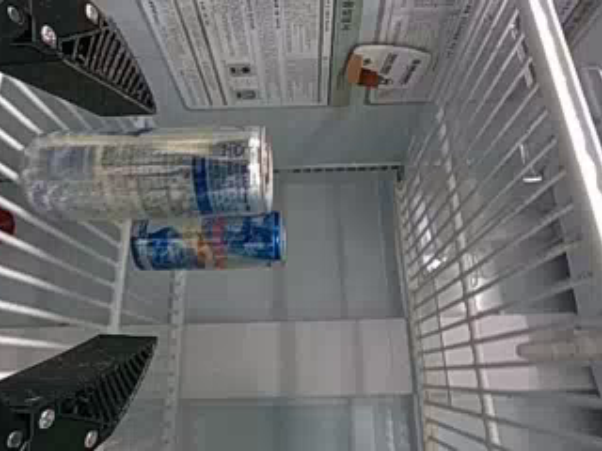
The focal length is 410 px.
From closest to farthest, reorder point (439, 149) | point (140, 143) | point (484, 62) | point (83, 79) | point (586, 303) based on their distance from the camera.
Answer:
point (83, 79)
point (140, 143)
point (484, 62)
point (439, 149)
point (586, 303)

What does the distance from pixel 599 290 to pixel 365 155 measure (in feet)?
1.18

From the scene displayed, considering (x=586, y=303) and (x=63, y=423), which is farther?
(x=586, y=303)

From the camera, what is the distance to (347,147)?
48.5 cm

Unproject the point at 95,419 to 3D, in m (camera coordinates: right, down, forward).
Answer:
(-0.066, 0.063, 0.130)

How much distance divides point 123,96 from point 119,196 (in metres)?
0.08

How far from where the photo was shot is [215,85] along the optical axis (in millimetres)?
379

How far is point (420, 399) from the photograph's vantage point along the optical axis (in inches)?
17.25

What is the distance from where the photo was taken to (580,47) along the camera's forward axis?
34.3cm

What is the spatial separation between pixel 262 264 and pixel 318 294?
170 millimetres

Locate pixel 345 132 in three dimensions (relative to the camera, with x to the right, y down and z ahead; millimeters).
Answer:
(49, -104, 456)

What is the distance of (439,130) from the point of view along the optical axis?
0.37 meters

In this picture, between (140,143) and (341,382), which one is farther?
(341,382)

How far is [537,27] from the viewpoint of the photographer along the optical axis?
198mm

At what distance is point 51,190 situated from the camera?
22.3 cm

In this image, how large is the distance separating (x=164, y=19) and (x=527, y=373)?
50.0 centimetres

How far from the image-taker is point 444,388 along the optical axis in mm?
372

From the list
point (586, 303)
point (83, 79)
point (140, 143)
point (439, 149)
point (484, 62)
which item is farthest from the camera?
point (586, 303)

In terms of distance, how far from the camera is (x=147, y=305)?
490mm

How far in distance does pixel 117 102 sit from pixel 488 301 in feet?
1.55

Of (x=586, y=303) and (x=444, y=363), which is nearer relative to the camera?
(x=444, y=363)

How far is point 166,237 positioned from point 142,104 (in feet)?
0.65

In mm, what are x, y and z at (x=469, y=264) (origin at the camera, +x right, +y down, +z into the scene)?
(134, 31, 324)
